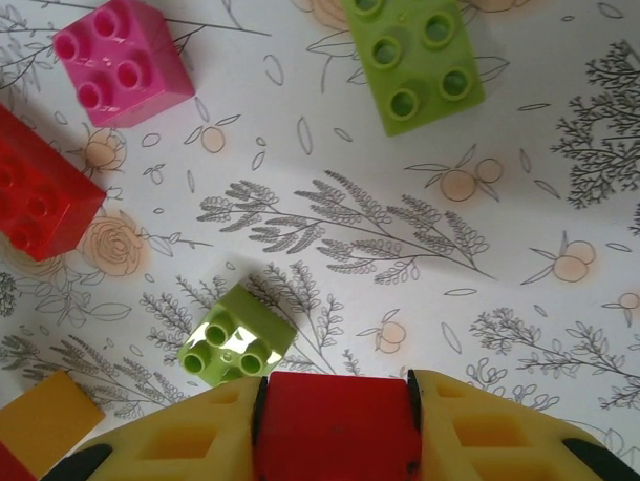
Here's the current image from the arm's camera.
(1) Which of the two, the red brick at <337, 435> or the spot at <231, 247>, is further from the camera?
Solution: spot at <231, 247>
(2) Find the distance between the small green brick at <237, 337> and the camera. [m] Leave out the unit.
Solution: 0.149
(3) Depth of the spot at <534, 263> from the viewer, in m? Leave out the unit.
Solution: 0.140
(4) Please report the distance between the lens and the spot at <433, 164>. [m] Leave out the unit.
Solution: 0.139
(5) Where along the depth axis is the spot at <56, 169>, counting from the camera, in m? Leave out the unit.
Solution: 0.158
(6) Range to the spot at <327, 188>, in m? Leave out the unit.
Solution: 0.148
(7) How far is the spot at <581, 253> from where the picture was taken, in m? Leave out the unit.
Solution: 0.136
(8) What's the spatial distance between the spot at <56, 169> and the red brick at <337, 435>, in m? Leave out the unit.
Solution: 0.147
